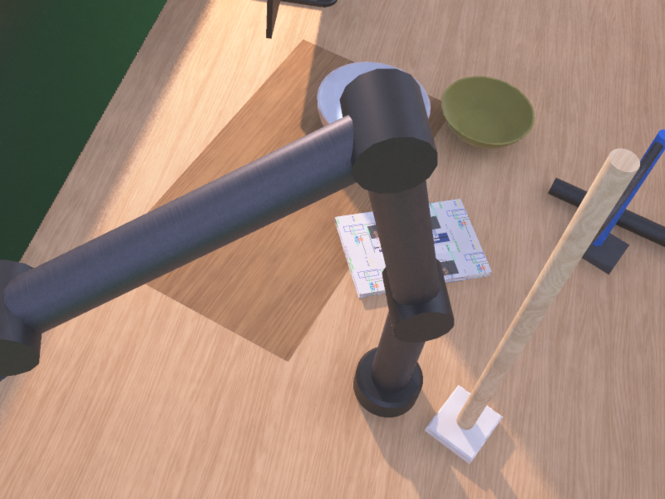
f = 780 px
Q1. Compute the depth of the bowl at <487, 111> in camera coordinates. (Unit: centimetres) Answer in JSON.
A1. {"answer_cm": 115.4}

Q2. Which is closer to where the photo was taken from, the spot at pixel <371, 231> or the spot at pixel <398, 483>? Answer in JSON.
A2. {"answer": "spot at pixel <398, 483>"}

Q3. If I'm looking through this camera, how far away is the spot at pixel <382, 9> in centimetres? Answer in JSON.
A3. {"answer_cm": 127.3}

Q4. Please identify which of the spot at pixel <125, 241> and the spot at pixel <480, 87> is nearest the camera. Answer in JSON.
A4. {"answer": "spot at pixel <125, 241>"}

Q5. How far does the spot at pixel <549, 52> lie from the point of view of this shot in centimetres? Answer in JSON.
A5. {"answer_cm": 125.1}

